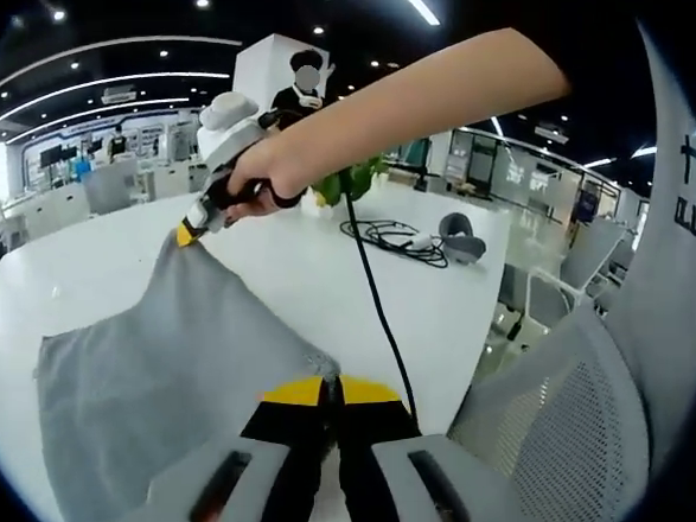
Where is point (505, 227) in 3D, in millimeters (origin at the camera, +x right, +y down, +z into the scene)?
(809, -173, 1096)

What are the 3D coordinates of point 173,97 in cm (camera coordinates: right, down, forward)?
(-396.1, -378.0, 379.3)

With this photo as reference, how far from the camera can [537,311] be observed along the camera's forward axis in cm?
91.0

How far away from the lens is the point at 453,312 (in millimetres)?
404

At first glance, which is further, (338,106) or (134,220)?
(134,220)

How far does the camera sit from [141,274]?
36.6cm

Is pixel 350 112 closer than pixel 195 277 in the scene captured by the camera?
Yes

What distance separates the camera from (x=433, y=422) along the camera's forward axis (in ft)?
0.703

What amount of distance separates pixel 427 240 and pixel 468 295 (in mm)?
203

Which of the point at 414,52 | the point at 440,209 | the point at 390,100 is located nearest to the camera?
the point at 390,100

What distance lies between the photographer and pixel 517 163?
4.675 metres

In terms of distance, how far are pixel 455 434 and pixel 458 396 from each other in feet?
0.174

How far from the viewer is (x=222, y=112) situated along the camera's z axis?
0.192m

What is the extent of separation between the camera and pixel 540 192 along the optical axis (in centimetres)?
444.4

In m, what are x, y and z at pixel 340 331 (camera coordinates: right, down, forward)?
(-0.010, 0.096, 0.334)

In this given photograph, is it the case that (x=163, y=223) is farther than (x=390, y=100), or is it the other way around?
(x=163, y=223)

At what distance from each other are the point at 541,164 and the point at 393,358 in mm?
6488

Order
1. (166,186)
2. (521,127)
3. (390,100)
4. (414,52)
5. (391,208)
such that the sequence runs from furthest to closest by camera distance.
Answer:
(521,127), (414,52), (166,186), (391,208), (390,100)

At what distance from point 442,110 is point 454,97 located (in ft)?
0.046

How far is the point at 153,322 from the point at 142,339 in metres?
0.031

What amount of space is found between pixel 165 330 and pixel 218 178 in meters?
0.197

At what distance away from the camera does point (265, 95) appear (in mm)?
2671

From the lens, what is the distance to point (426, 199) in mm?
1340
